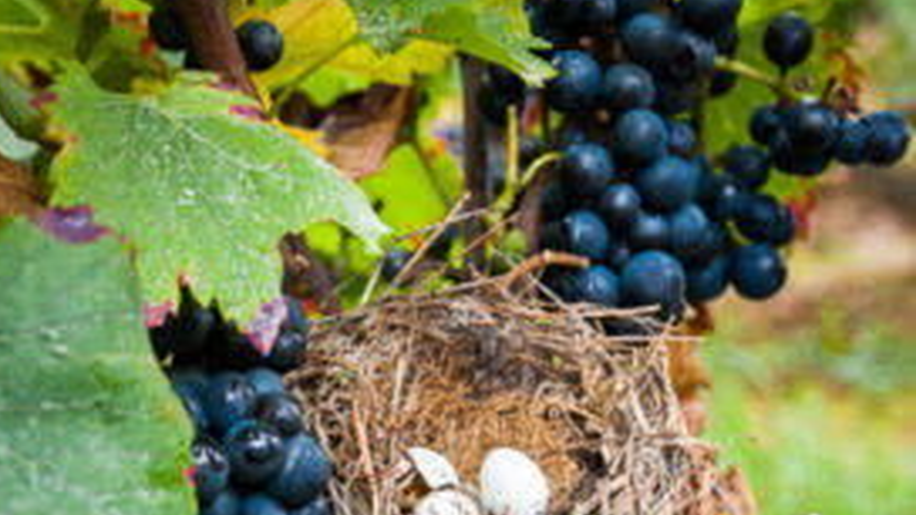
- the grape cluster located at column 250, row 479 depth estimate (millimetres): 431
